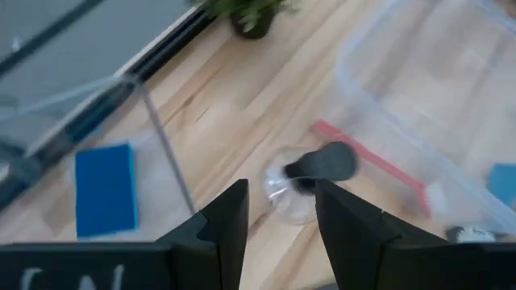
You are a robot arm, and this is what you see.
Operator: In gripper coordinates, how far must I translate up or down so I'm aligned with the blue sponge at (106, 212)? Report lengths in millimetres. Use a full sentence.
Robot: The gripper's vertical error to the blue sponge at (106, 212), expressed in its own frame, is 118 millimetres down.
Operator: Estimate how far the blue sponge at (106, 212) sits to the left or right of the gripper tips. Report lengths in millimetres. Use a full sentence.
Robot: Measured left/right from the fingertips, the blue sponge at (106, 212) sits 188 millimetres left.
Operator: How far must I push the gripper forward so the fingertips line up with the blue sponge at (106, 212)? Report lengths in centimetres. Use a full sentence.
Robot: Only counting the approach direction, the blue sponge at (106, 212) is forward of the fingertip plane by 15.9 centimetres.
